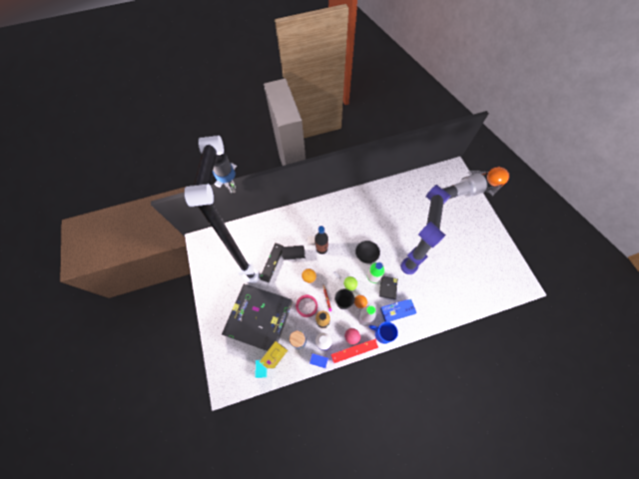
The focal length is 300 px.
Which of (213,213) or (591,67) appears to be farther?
(591,67)

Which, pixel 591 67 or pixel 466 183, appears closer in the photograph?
pixel 466 183

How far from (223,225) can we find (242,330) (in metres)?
0.517

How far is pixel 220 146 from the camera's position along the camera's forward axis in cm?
95.2

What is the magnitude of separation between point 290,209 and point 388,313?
705 millimetres

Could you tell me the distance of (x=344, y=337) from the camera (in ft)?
4.198

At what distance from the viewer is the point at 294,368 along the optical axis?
1.271m

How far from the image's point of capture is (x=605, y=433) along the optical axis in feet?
6.241

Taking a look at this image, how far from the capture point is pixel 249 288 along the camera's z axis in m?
1.343

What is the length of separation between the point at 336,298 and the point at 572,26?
2325 millimetres

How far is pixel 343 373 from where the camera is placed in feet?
6.780

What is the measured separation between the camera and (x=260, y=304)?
1315 mm

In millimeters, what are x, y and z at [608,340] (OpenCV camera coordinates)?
(2007, 704, 2115)

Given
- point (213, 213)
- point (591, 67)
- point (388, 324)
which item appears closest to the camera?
point (213, 213)

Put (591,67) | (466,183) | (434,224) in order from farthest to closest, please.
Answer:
1. (591,67)
2. (466,183)
3. (434,224)

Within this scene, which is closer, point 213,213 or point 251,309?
point 213,213

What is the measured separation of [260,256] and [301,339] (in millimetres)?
455

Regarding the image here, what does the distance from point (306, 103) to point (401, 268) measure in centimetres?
174.0

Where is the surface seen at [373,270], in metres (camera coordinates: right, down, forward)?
(0.231, 0.133, 1.291)

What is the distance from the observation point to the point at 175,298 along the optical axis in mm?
2292

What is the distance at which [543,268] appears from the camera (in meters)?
2.326

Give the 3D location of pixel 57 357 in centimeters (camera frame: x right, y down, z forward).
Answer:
(-184.4, 83.3, 214.4)

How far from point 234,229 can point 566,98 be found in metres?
2.484
